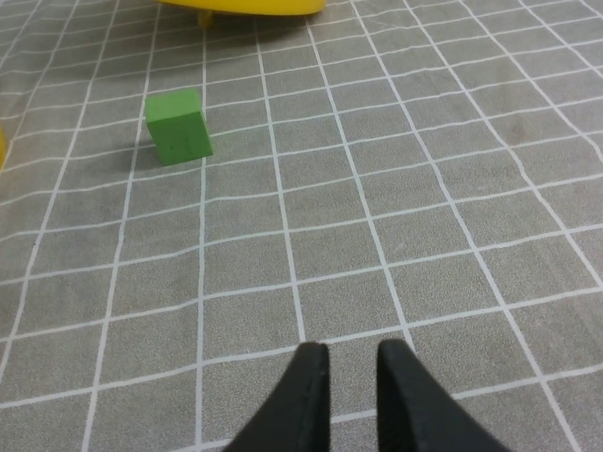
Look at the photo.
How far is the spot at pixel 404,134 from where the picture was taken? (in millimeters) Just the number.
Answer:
391
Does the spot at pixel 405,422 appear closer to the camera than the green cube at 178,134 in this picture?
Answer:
Yes.
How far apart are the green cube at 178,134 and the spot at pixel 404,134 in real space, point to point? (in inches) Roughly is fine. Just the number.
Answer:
6
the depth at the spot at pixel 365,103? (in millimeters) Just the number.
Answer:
430
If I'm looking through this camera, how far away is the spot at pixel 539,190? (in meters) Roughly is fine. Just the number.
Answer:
0.33
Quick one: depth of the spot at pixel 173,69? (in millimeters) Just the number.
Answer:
518
